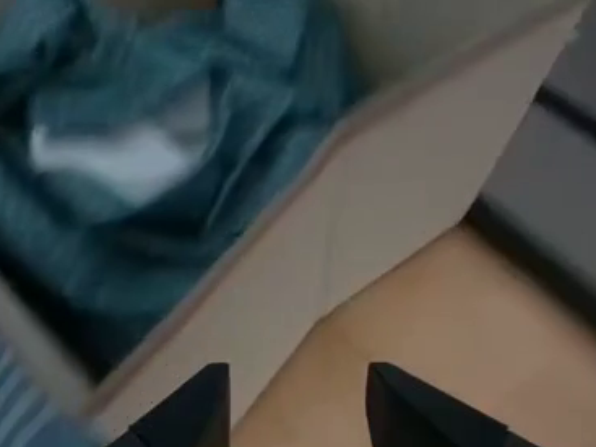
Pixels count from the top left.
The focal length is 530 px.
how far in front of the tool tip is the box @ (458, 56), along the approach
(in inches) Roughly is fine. 5 in forward.
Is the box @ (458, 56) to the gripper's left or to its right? Pretty sure it's right.
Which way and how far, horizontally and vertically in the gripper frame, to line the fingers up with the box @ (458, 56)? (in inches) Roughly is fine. Move the gripper 3 in right and 3 in up.
